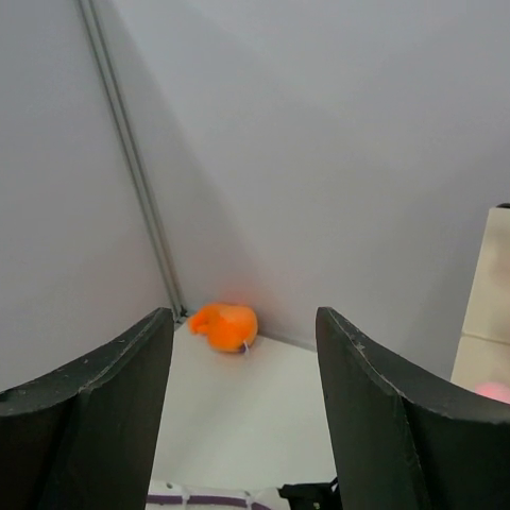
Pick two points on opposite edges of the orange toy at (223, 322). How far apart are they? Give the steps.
Physical span ≈ 10.4 cm
Edge pixels: (220, 350), (225, 305)
Span in pixels = √((225 - 220)² + (350 - 305)²) = 45 px
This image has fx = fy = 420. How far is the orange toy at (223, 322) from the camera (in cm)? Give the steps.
Distance from the camera = focal length × physical span / span in pixels = 420 × 10.4 / 45 = 97.1 cm
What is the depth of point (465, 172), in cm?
60.8
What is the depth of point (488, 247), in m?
0.405
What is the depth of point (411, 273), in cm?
73.9
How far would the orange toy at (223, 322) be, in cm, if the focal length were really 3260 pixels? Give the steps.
Distance from the camera = focal length × physical span / span in pixels = 3260 × 10.4 / 45 = 753.4 cm
